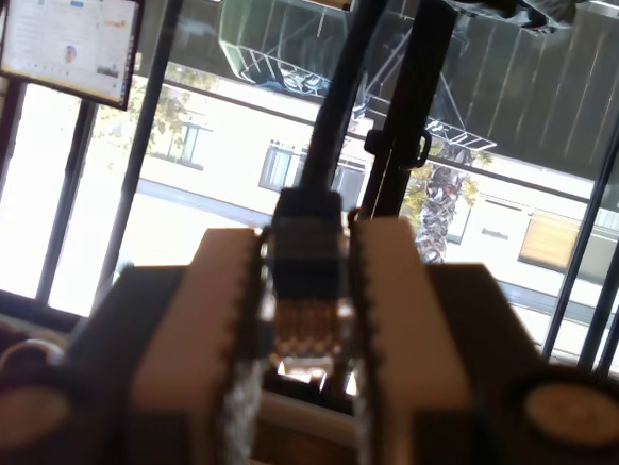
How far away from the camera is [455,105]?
9.579 feet

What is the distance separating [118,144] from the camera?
8.877 feet

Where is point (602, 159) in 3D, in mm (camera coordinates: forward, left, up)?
(2843, -1279, 320)

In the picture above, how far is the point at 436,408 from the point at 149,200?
2978mm

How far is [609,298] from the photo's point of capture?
288.8cm

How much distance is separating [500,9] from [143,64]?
141.4cm

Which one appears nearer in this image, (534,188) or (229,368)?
(229,368)

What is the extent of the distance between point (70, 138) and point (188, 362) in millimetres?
2721

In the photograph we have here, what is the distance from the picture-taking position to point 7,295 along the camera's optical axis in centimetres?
265.4

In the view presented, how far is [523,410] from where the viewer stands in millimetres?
68

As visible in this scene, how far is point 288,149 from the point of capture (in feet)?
10.043

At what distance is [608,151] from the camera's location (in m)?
2.823

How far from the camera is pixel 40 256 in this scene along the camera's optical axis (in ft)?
8.704

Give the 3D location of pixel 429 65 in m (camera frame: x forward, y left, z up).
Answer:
(2.460, -0.452, 0.630)

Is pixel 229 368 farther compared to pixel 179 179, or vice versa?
pixel 179 179

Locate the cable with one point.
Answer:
[305,261]

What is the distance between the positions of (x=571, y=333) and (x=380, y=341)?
312.7 cm
